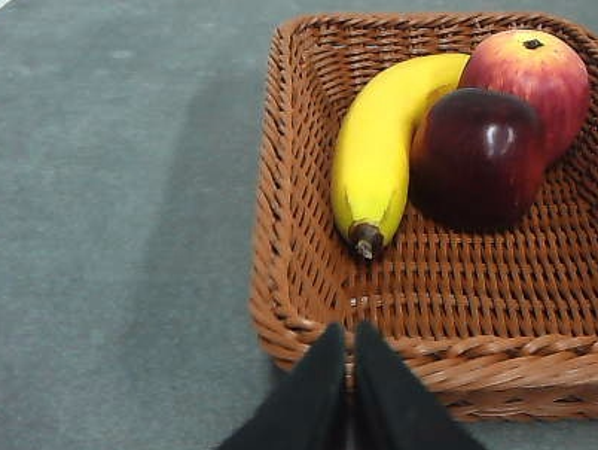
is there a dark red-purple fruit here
yep
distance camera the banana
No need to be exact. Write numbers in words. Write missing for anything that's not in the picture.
thirty-one centimetres
